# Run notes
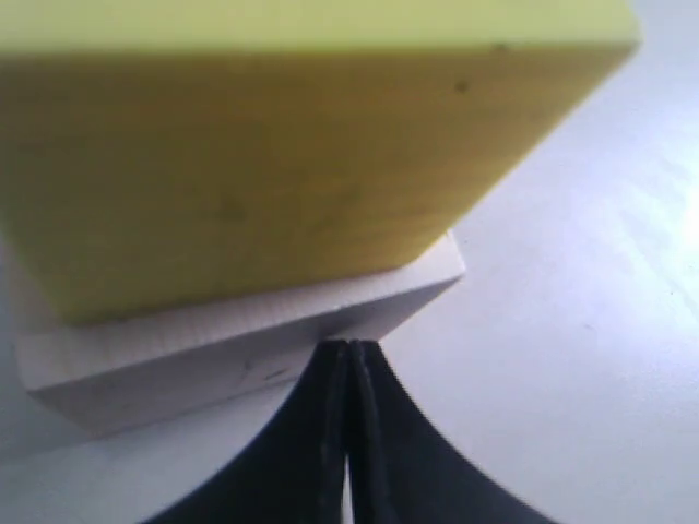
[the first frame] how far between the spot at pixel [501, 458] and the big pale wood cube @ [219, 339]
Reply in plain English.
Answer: Roughly 4.8in.
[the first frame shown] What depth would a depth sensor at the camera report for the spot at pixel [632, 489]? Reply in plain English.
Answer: I'd say 7.2in.
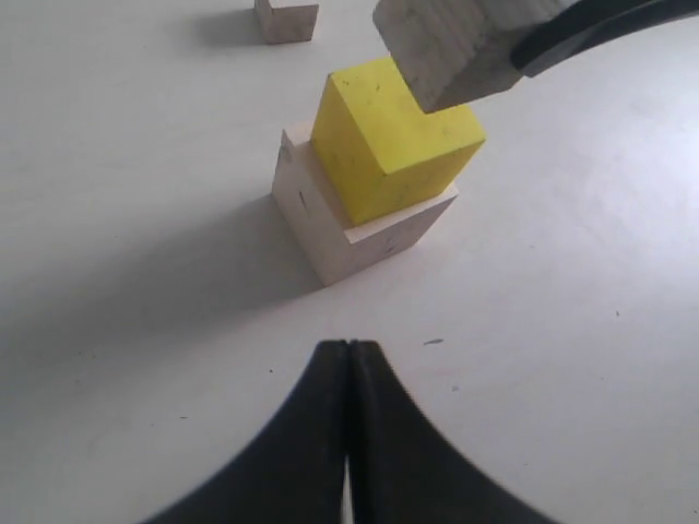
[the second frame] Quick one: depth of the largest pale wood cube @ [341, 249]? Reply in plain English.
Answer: The depth is 12.1in.
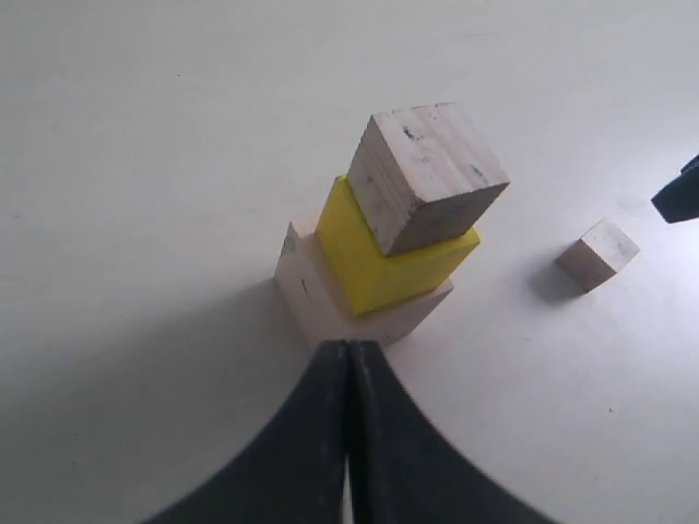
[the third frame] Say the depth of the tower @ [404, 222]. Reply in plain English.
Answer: Around 9.3in.
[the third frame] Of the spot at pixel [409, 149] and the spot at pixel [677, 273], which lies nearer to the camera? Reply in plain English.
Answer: The spot at pixel [409, 149] is nearer.
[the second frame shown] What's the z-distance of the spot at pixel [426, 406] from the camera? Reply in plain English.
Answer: Around 13.5in.
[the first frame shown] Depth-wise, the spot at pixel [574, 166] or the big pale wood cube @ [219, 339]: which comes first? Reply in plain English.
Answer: The big pale wood cube @ [219, 339] is nearer the lens.
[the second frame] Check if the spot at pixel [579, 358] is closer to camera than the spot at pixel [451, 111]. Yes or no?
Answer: No.
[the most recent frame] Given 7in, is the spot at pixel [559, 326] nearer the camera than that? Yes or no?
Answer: No.
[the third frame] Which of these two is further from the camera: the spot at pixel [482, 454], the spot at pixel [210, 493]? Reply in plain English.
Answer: The spot at pixel [482, 454], by depth.
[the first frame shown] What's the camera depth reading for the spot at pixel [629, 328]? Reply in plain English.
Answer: About 8.3in from the camera.
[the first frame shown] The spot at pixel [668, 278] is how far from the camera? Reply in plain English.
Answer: Estimated at 8.9in.
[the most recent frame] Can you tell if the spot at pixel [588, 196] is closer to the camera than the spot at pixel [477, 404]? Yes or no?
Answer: No.
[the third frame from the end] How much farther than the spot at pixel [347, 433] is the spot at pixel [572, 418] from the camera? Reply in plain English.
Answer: The spot at pixel [572, 418] is 3.5in farther back.
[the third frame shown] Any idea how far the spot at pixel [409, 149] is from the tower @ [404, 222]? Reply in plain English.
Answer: About 1.3in, straight-line.
